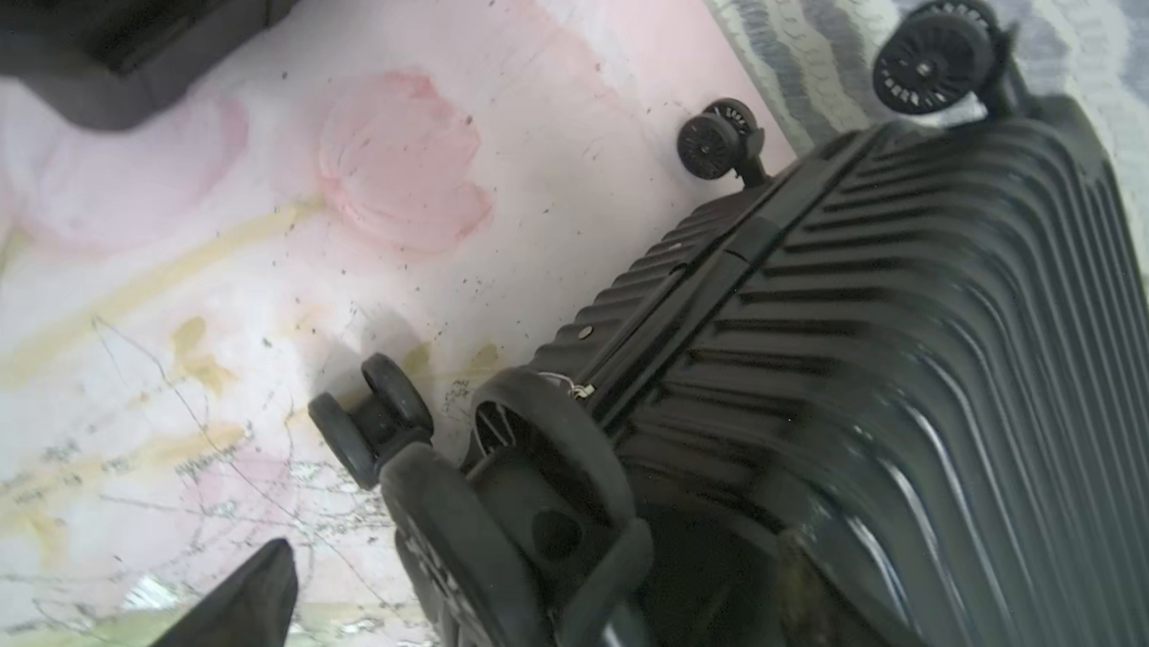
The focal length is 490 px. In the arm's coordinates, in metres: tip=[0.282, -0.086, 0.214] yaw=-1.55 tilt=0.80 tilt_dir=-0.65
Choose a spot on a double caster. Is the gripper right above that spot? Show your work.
Double caster: at (513, 469)
Where the gripper would land: (533, 563)
Offset right in the image ≈ 0.004 m
Offset up in the image ≈ 0.014 m
Image right, in the arm's axes = (cos(yaw), sin(yaw)) = (cos(-1.55), sin(-1.55)) = (0.021, -1.000)
Image up, in the arm's axes = (-sin(yaw), cos(yaw)) = (1.000, 0.021)
Move = offset right · image right + offset up · image up = 0.004 · (0.021, -1.000) + 0.014 · (1.000, 0.021) = (0.014, -0.004) m
New position = tip + move = (0.282, -0.086) + (0.014, -0.004) = (0.296, -0.090) m
Distance to move = √(0.014² + (-0.004)²) = 0.015 m
Lined up (within 0.02 m)? 0.015 < 0.02, so yes
